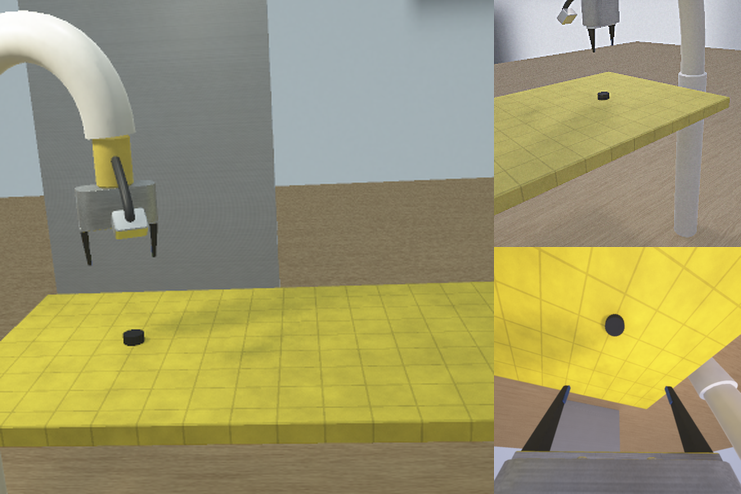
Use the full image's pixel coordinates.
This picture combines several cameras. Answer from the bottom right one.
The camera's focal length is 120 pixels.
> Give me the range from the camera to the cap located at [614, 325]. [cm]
I'd estimate 19.1 cm.
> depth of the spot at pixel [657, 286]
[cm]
16.8 cm, roughly.
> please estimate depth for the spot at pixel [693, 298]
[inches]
Its depth is about 7.0 in.
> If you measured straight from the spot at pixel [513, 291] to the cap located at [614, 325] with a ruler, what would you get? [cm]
15.5 cm or so.
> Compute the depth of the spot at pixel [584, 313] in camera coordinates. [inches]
Roughly 7.6 in.
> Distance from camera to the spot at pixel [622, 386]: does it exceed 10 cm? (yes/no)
yes
